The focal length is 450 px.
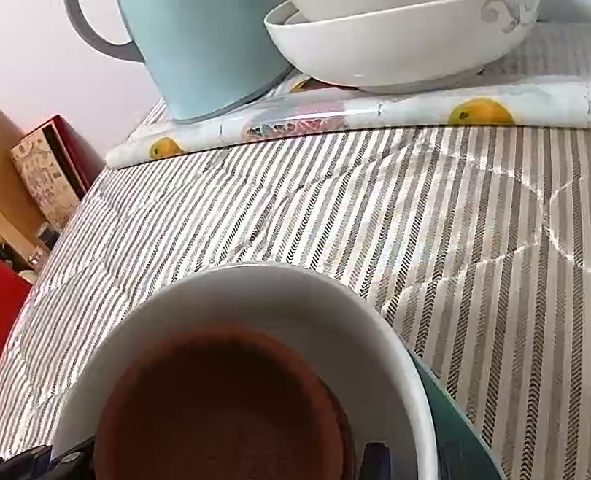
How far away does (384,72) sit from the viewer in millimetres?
255

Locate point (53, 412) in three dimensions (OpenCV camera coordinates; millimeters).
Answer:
(-164, 96, 247)

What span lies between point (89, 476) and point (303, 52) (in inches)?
9.84

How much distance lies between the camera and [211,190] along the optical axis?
1.029ft

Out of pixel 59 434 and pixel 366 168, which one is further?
pixel 366 168

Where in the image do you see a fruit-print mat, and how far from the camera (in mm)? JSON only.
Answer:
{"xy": [477, 106], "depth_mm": 236}

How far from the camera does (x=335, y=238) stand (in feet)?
0.762

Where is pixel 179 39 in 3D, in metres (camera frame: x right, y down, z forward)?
(-0.104, -0.168, 0.341)

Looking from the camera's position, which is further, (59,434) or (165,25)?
(165,25)

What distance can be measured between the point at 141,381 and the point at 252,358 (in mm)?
34

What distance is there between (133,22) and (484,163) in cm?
30.4

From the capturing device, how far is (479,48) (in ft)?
0.762

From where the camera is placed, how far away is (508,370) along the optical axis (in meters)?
0.150

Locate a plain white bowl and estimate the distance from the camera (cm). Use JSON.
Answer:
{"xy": [404, 41], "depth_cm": 22.9}

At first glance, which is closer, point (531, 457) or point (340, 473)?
point (340, 473)

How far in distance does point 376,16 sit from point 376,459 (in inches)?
8.39

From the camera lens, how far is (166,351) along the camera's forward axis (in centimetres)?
12.5

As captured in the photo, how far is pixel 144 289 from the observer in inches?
10.89

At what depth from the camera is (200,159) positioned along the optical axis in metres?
0.353

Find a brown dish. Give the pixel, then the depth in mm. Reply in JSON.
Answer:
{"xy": [222, 438], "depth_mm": 123}
